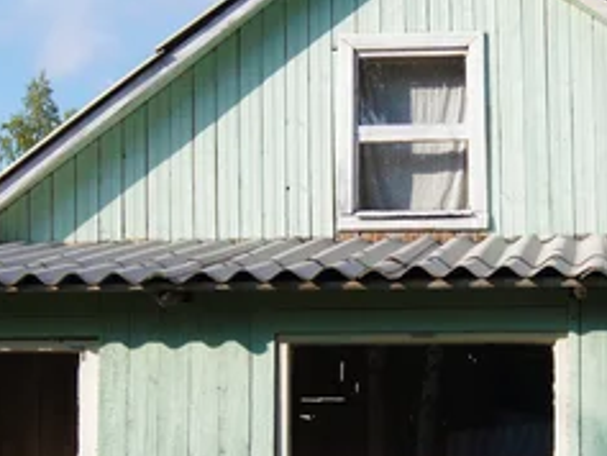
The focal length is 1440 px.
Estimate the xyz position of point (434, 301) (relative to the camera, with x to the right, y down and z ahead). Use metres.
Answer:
(0.84, 0.47, 9.27)

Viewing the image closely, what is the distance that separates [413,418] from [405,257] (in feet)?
11.5

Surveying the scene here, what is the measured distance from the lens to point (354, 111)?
35.6ft

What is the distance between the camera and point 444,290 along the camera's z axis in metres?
9.21

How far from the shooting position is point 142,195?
432 inches

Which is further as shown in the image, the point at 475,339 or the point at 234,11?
the point at 234,11

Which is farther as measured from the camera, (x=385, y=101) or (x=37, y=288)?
(x=385, y=101)

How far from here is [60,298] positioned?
9.76 metres

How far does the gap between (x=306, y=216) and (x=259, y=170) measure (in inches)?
19.7

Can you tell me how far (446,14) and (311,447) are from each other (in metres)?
3.90

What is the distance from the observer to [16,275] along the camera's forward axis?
29.7 feet

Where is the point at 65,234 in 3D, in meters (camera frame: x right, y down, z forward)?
(-1.78, 0.06, 11.07)

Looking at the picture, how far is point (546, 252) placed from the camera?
9.20m

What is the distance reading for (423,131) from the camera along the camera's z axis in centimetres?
1068

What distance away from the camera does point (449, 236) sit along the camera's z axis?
34.0ft

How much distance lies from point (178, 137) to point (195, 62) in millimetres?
585

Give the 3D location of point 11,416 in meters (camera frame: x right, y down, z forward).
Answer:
(-2.56, 1.66, 12.89)

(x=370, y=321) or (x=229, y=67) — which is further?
(x=229, y=67)

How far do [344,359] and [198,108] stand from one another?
8.52 ft

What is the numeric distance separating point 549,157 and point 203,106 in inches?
104

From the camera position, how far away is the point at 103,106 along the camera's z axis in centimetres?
1102
